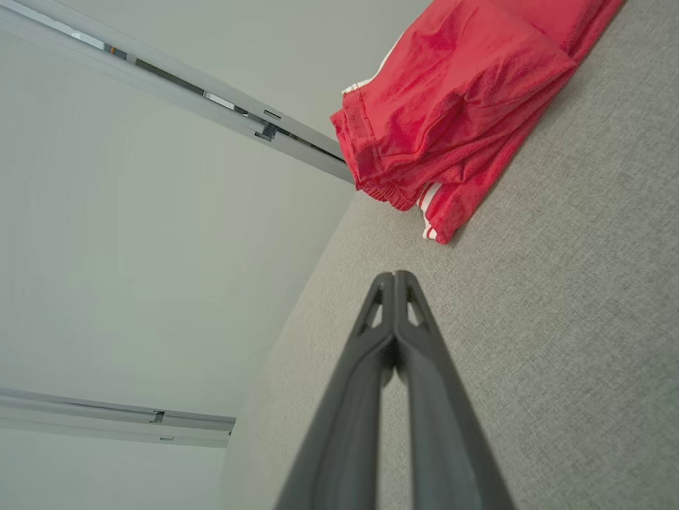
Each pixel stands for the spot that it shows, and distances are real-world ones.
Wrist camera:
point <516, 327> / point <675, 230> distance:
0.08 m
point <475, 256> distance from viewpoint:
0.22 m
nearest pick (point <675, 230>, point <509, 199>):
point <675, 230>
